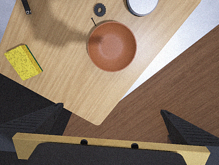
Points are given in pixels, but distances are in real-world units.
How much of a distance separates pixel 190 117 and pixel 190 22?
1.293 m

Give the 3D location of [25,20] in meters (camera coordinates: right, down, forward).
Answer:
(-0.250, -0.183, 0.399)

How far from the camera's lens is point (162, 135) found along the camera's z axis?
149.2cm

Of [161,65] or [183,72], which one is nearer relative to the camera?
[161,65]

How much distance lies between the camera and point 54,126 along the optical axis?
0.712 metres

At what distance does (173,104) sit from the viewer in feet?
4.418

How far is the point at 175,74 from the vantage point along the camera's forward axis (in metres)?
1.227

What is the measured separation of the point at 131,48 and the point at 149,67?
9.4cm

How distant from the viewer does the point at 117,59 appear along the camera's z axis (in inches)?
17.27

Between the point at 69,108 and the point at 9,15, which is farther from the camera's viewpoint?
the point at 69,108

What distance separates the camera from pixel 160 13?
1.292 feet

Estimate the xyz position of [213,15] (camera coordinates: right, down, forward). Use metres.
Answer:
(0.307, -0.197, 0.396)

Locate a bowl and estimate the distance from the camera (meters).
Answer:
(112,46), 0.424 meters

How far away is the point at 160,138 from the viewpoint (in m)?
1.513

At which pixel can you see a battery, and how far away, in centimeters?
(26,7), 37.4 centimeters

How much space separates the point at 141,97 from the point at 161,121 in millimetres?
376

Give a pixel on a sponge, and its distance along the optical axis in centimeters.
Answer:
[23, 61], 41.3 centimeters

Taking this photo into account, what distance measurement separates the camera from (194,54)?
115.8 cm

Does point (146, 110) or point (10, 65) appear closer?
point (10, 65)

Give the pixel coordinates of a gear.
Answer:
[97,7]

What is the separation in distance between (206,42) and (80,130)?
57.24 inches
